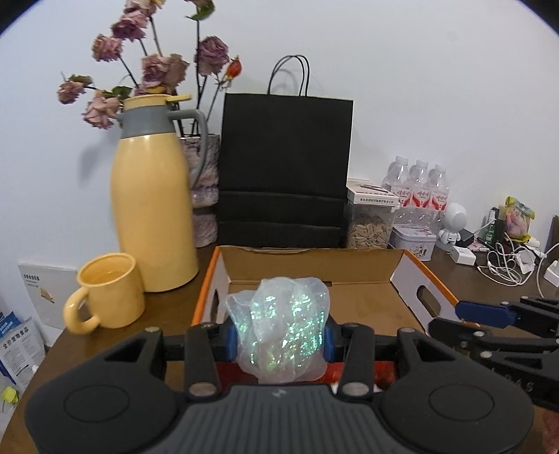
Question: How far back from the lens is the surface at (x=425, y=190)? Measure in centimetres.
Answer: Around 57.3 centimetres.

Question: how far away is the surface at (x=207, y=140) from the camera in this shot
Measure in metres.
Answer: Around 0.350 metres.

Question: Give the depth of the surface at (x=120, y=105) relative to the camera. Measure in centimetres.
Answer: Around 33.8 centimetres.

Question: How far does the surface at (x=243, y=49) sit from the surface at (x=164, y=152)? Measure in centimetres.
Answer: Around 35.4 centimetres.

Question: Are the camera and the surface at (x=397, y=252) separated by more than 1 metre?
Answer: No.

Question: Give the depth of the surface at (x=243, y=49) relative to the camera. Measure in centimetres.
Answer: Around 46.0 centimetres.

